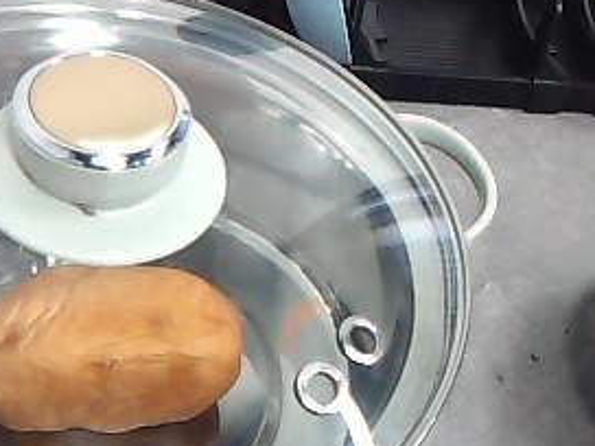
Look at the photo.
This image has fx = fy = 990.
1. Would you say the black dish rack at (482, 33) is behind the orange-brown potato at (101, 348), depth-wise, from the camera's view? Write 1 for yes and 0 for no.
1
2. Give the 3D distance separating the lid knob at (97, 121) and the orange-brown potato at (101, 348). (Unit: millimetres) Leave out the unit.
98
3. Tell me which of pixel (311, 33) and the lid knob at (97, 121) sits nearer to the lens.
lid knob at (97, 121)
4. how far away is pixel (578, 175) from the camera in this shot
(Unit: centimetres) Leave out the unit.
60
